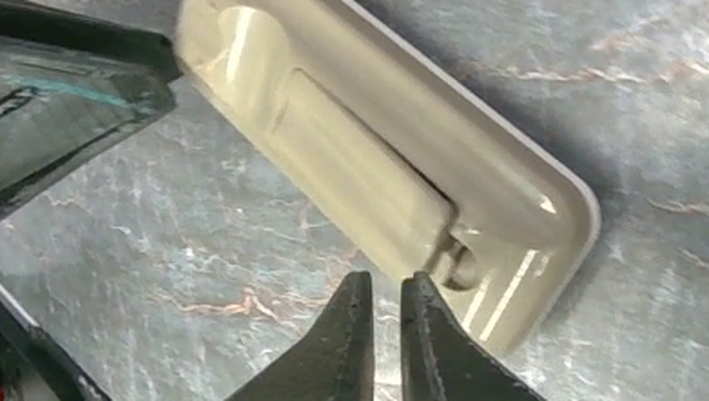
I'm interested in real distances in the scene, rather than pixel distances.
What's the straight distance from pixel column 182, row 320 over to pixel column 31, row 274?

Approx. 135 mm.

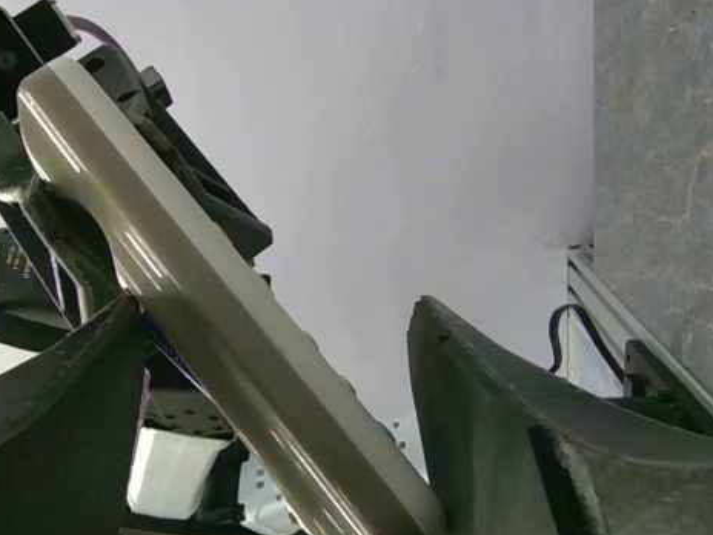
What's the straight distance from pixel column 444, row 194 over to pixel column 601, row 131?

Approx. 178 mm.

